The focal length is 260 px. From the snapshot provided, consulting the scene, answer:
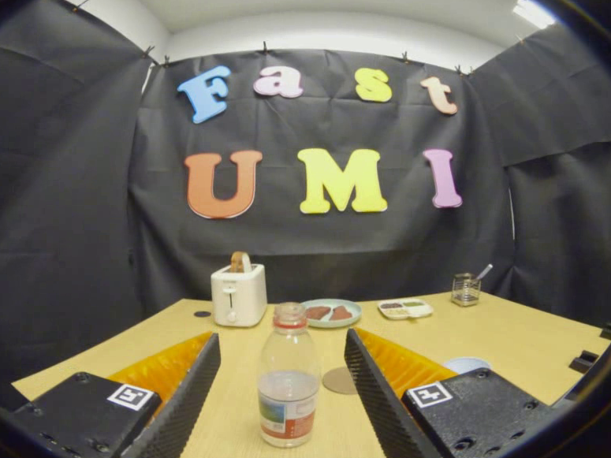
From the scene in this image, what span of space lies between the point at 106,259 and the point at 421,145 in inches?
55.95

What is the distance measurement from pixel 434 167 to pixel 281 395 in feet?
3.745

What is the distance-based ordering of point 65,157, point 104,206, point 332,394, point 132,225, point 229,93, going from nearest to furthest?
point 332,394 < point 65,157 < point 104,206 < point 132,225 < point 229,93

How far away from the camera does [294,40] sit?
3.606 ft

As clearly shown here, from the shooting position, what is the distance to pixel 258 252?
92.9cm

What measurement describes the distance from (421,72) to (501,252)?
1.178m

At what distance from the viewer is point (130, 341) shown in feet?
1.430

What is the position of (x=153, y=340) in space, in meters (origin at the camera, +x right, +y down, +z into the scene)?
(-0.346, 0.298, 0.470)

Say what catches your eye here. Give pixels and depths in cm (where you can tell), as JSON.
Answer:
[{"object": "small white tray", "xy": [405, 308], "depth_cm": 71.2}, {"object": "clear plastic bottle", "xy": [288, 378]}, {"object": "round brown coaster", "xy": [341, 381], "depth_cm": 35.7}, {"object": "pale blue cup", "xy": [467, 366]}, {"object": "wooden table", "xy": [518, 343]}, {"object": "white toaster", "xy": [239, 296], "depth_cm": 62.1}]

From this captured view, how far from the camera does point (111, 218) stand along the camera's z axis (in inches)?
31.11

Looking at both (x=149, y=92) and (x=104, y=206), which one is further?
(x=149, y=92)

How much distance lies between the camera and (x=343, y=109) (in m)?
1.040

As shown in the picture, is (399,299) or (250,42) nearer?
(399,299)

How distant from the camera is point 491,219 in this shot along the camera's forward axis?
1012 millimetres

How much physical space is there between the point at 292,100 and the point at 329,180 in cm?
46.6

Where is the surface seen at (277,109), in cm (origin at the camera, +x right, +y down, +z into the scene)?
(-11.2, -60.1, 102.0)

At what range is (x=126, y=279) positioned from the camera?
0.827 metres

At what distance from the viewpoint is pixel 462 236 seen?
100.2 centimetres
